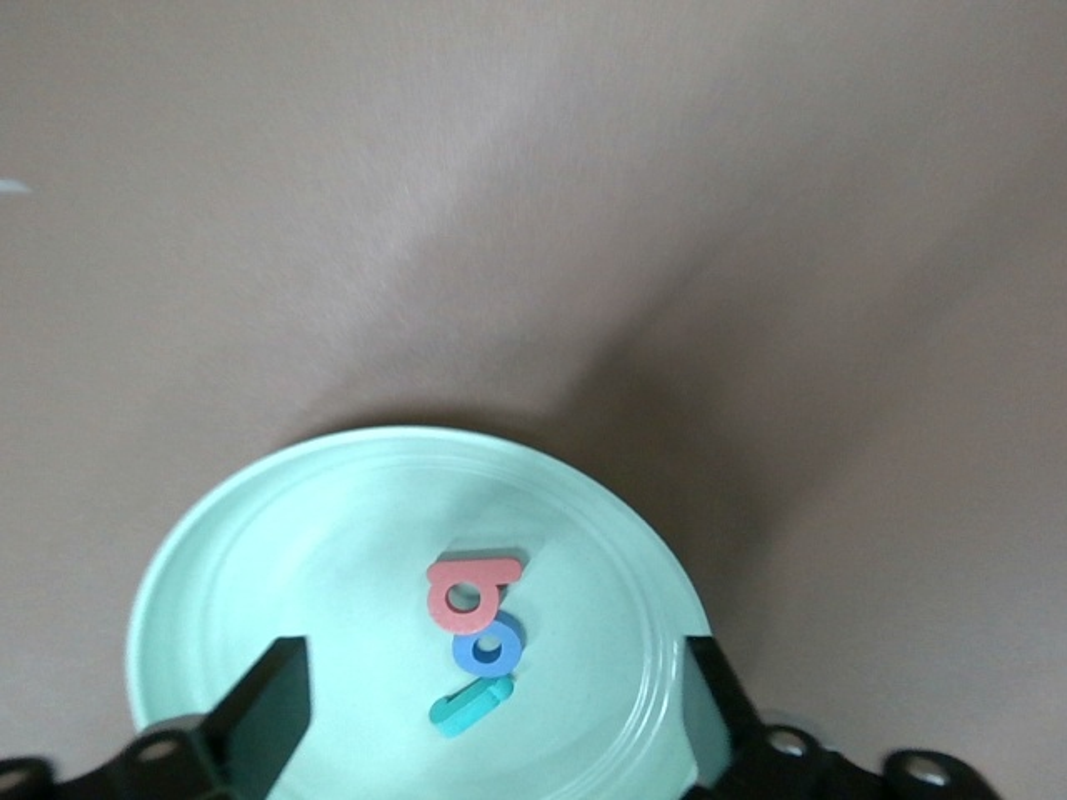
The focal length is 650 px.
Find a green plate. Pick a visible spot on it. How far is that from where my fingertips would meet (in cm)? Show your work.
Where the fingertips would meet: at (498, 651), depth ≈ 16.4 cm
Green plate: at (317, 542), depth ≈ 22.2 cm
Forward = object depth − fingertip depth = 22.2 − 16.4 = 5.8 cm
Right of the fingertips ≈ -6.6 cm
Down from the fingertips ≈ -1.6 cm
Straight-line distance = √(forward² + right² + down²) = √(5.8² + (-6.6)² + (-1.6)²) = 8.9 cm
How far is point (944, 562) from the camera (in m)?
0.233
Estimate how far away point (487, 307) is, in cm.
21.0
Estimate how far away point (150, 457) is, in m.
0.222
